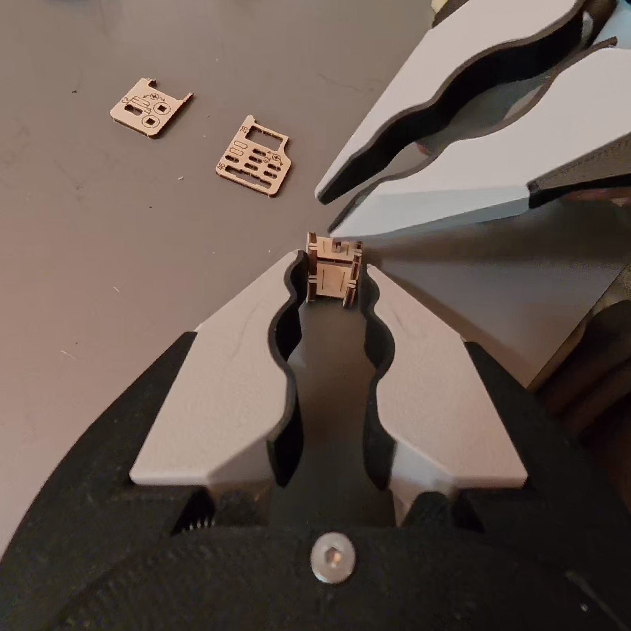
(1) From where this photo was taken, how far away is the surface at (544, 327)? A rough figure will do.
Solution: 7 inches
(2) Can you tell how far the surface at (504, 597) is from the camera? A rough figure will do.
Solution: 2 inches
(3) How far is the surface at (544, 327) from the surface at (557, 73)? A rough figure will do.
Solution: 4 inches
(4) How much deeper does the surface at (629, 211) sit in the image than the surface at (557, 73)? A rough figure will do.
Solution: 4 inches
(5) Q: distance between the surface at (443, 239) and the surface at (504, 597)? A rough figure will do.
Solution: 6 inches
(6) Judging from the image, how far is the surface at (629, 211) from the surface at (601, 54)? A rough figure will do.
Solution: 6 inches
